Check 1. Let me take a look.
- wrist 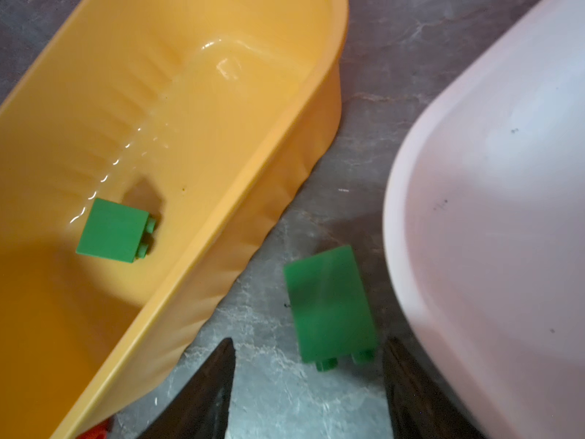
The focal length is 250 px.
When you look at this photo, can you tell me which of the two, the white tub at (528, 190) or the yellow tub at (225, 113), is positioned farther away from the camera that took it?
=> the yellow tub
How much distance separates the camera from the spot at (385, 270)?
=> about 12.6cm
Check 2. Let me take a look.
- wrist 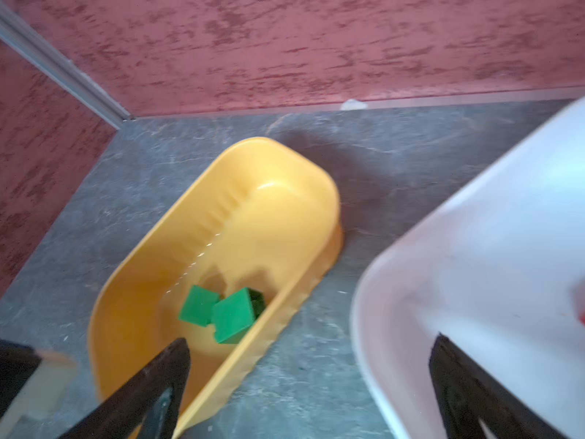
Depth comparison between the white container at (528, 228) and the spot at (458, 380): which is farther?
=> the white container at (528, 228)
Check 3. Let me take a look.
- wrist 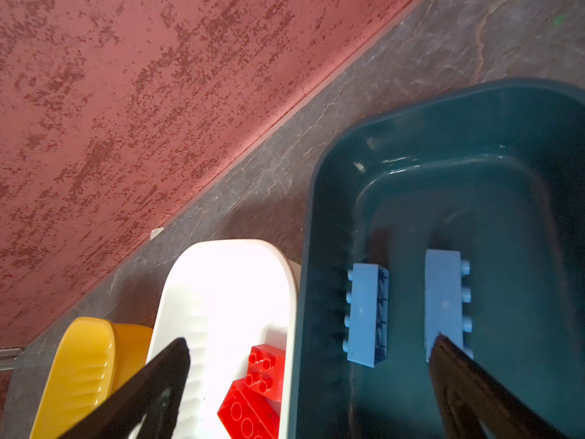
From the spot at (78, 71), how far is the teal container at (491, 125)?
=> about 35.9cm
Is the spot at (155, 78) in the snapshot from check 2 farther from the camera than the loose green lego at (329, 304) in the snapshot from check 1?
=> yes
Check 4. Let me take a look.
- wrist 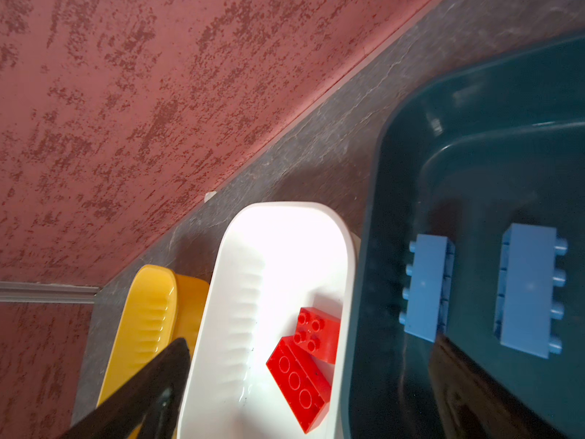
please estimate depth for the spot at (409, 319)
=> about 16.1cm
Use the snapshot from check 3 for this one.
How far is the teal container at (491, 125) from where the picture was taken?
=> about 15.3cm
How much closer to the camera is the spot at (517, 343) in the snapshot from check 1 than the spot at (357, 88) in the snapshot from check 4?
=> 18.7cm
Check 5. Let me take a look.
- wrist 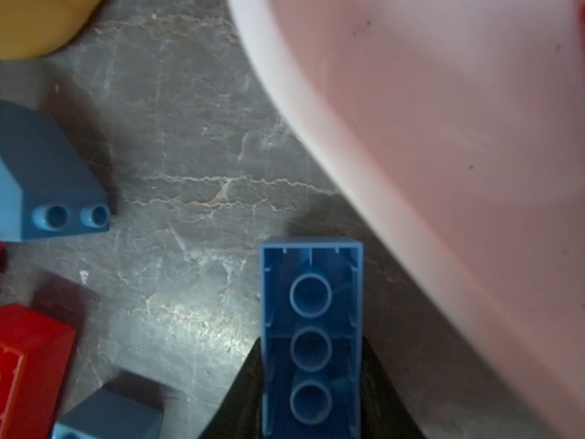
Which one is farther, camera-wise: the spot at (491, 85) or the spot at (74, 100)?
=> the spot at (74, 100)
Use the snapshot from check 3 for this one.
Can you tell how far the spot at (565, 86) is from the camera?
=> about 11.5cm
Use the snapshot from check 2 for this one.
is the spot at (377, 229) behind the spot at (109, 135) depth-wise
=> no
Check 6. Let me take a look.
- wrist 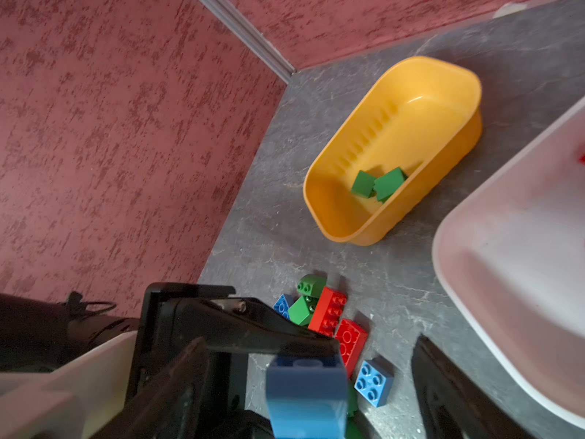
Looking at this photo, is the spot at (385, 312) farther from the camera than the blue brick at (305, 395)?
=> yes
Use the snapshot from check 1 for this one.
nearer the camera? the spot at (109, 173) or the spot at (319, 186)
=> the spot at (319, 186)
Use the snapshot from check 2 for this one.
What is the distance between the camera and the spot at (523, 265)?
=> about 17.0cm
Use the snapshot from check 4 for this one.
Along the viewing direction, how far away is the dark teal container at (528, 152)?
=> about 15.9cm
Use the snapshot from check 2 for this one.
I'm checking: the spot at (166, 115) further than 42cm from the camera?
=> yes
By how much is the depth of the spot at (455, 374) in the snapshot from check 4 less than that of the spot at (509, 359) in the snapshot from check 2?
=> 8.2cm
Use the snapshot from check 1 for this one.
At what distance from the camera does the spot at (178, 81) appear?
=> about 19.7cm
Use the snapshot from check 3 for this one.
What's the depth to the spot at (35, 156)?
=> about 29.9cm
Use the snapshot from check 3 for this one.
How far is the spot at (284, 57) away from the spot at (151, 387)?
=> about 31.9cm
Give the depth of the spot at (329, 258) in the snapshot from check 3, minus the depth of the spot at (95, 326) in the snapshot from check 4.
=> -47.9cm
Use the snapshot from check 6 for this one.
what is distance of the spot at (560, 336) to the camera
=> about 19.2cm
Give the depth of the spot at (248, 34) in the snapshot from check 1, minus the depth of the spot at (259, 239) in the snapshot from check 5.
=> 6.7cm
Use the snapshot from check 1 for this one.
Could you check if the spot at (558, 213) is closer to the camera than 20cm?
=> yes
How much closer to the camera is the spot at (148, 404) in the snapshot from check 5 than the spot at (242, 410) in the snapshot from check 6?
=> 3.1cm
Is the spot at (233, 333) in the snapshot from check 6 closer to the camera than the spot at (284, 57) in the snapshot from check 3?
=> yes
